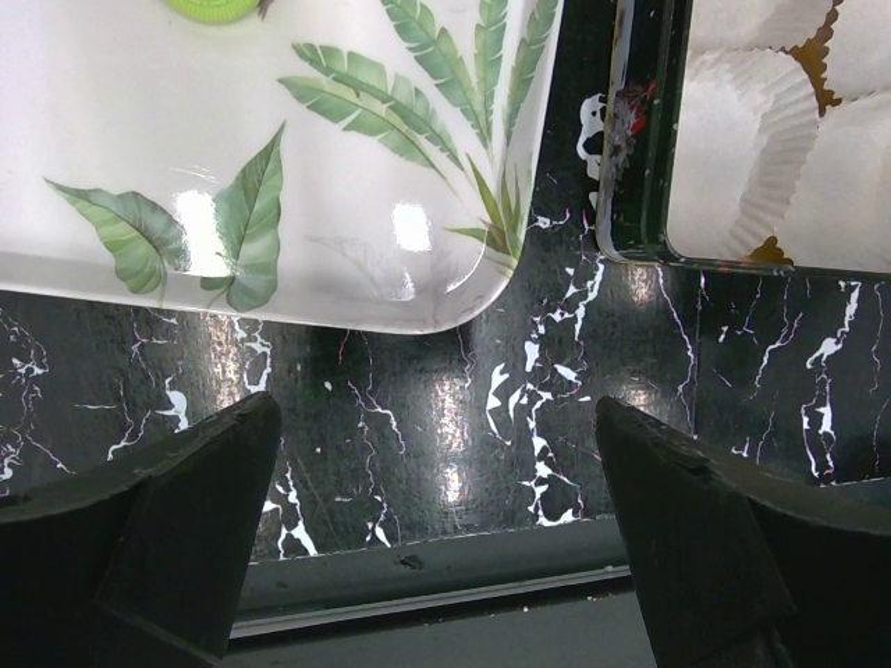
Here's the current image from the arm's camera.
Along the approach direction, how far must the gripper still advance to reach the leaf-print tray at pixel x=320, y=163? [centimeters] 11.2
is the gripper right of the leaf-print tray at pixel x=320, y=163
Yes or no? Yes.
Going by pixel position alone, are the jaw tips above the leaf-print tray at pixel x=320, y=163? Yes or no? No.
